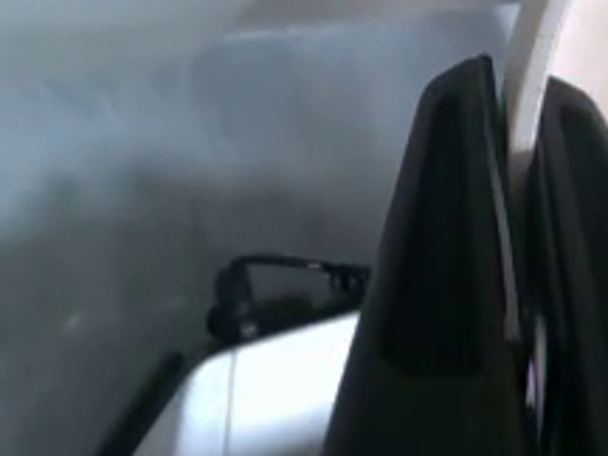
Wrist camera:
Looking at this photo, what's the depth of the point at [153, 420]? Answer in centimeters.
Roughly 74.7 cm from the viewpoint.
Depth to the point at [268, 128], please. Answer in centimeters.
It's 80.4 cm away.
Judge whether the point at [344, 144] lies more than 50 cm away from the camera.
Yes
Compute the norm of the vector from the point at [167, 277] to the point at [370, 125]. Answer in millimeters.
It comes to 220 mm.
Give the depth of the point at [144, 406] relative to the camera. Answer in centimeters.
Depth: 78.0 cm.
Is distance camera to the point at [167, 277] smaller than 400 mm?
No
